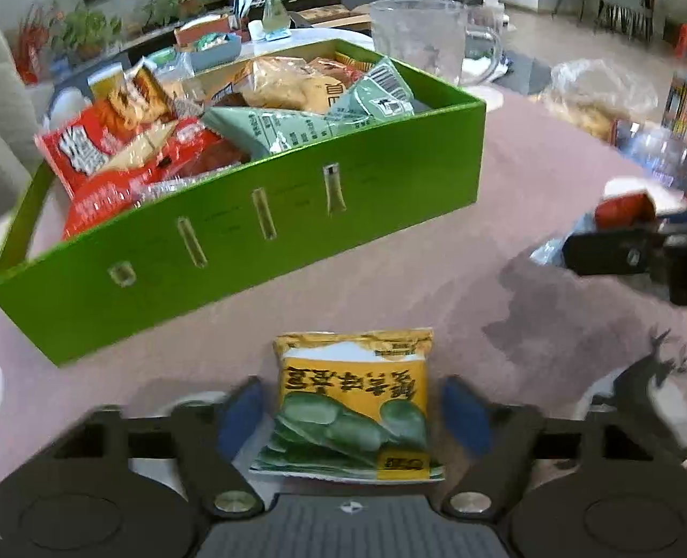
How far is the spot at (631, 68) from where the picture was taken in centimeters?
219.2
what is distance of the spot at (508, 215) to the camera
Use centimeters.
23.3
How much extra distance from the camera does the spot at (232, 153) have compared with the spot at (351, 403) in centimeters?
5.7
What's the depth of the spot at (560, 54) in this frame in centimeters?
223.6
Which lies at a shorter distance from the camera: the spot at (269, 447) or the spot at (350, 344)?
spot at (269, 447)
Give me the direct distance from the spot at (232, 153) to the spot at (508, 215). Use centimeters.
16.7
